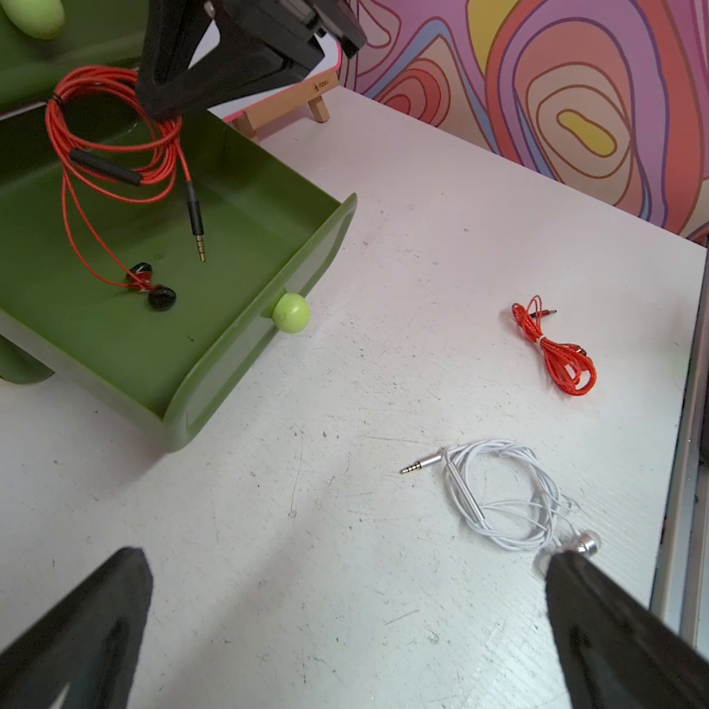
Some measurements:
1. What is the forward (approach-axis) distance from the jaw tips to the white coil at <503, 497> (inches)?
About 5.3 inches along the axis.
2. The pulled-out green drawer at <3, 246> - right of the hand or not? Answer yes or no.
No
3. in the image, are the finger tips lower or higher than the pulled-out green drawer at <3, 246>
In the image, the finger tips appear lower than the pulled-out green drawer at <3, 246>.
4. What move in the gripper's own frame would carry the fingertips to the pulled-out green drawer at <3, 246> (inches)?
The gripper should go 8.0 inches left, 1.4 inches up and 6.5 inches forward.
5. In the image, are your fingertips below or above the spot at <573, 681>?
The fingertips appear above the spot at <573, 681> in the image.
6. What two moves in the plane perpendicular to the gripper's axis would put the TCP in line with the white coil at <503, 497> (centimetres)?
The alignment correction needed for the white coil at <503, 497> in gripper coordinates is 9.9 centimetres right and 11.9 centimetres down.
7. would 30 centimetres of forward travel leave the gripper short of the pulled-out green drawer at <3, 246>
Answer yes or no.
No
